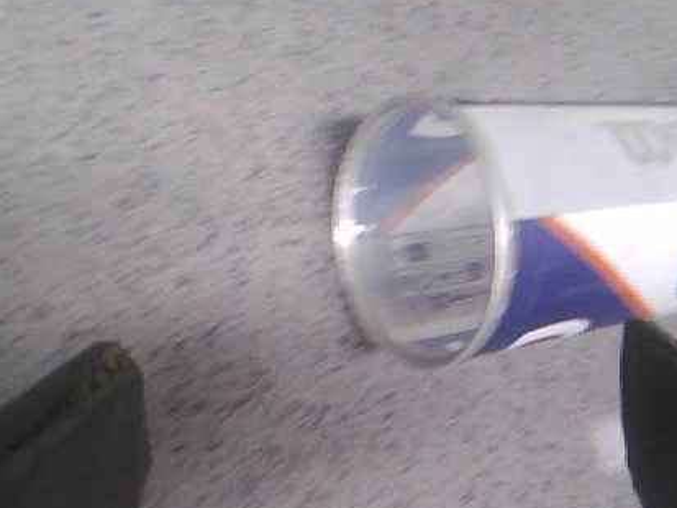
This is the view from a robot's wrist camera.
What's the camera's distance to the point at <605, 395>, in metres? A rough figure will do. 0.29 metres
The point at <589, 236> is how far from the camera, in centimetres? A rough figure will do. 19 centimetres
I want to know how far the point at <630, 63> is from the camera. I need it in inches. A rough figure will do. 13 inches
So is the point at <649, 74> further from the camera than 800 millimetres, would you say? No
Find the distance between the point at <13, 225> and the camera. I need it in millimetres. 209 millimetres
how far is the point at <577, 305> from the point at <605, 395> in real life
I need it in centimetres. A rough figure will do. 10 centimetres
